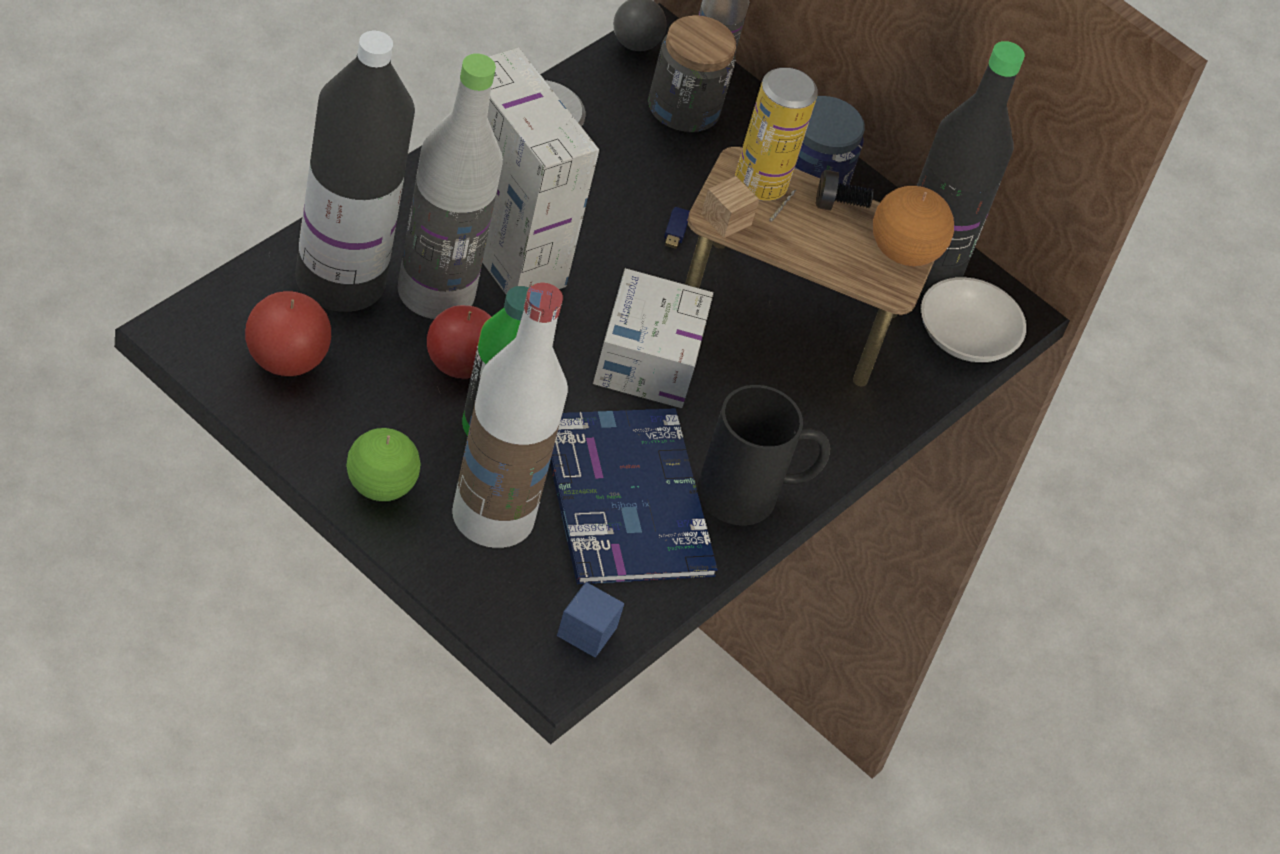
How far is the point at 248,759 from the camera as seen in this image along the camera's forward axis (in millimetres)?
3379

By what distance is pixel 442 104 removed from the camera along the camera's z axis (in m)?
4.148

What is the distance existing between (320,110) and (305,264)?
0.194 m

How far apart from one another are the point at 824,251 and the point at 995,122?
0.674 ft

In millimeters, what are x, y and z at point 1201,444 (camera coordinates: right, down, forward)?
(796, 25, 3993)

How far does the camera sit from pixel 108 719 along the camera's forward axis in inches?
133.04

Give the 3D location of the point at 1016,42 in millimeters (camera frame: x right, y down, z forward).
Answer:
(366, -374, 2736)

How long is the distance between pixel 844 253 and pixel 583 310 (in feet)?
0.864

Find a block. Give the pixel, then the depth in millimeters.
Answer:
(590,619), 2471 millimeters

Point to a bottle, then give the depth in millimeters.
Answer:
(355, 180), 2560 millimeters

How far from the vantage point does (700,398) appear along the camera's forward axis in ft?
8.893

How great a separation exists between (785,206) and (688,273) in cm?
11.5

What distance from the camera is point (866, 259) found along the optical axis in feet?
8.843

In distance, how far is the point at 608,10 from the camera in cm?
434.5

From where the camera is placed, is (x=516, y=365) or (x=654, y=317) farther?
(x=654, y=317)

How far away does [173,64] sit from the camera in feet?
13.446

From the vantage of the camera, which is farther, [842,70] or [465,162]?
[842,70]

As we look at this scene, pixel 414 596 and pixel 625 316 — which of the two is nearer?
pixel 414 596

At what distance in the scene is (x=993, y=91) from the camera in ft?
8.766
